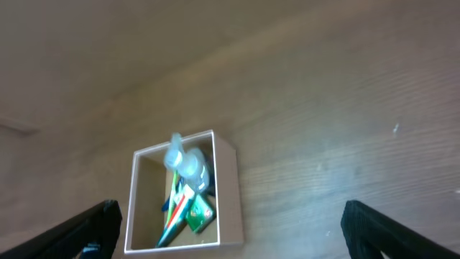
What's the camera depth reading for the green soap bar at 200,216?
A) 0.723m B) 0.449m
B)
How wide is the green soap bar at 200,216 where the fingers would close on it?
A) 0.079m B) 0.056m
B)
